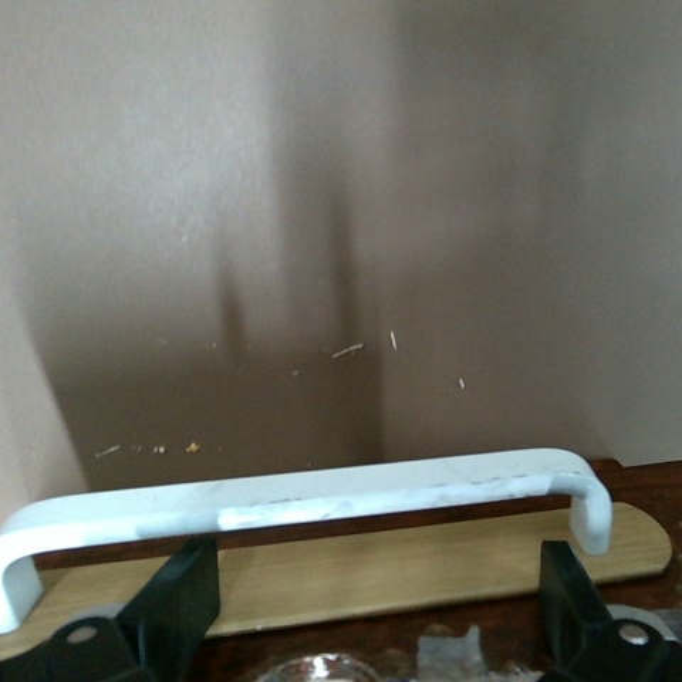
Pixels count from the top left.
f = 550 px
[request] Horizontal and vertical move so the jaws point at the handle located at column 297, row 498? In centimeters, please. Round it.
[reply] Left by 2 centimetres; up by 2 centimetres
